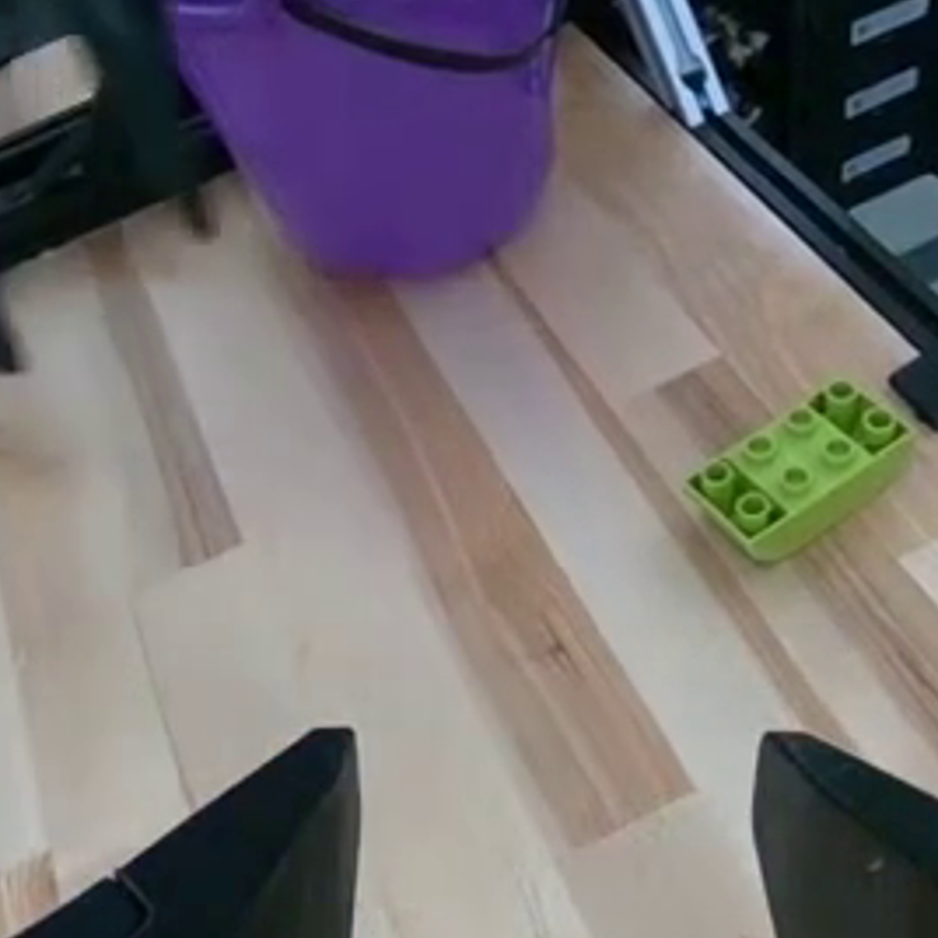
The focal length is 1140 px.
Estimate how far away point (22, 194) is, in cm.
50.3
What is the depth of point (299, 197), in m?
0.41
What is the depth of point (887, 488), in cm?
35.0
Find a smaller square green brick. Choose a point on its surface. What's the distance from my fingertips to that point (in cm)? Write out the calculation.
Where the fingertips would meet: pixel (570, 790), depth ~ 11.0 cm
Smaller square green brick: pixel (796, 477), depth ~ 33.6 cm
Forward = object depth - fingertip depth = 33.6 - 11.0 = 22.6 cm
Right of the fingertips ~ 8.8 cm
Down from the fingertips ~ -5.3 cm
Total distance = sqrt(forward**2 + right**2 + down**2) = sqrt(22.6**2 + 8.8**2 + (-5.3)**2) = 24.8 cm
